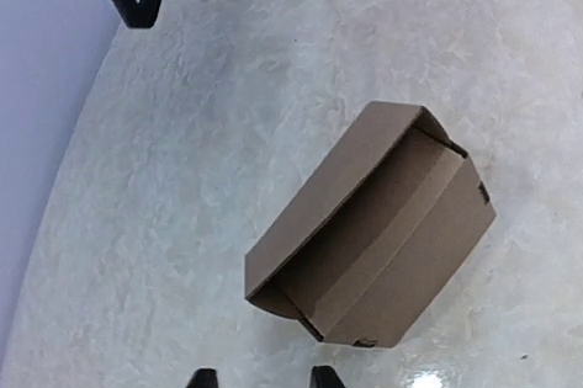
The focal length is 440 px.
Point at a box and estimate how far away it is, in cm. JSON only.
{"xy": [395, 210], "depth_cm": 19.2}
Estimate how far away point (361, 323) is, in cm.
20.4
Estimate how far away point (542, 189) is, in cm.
23.8
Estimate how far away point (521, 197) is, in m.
0.246
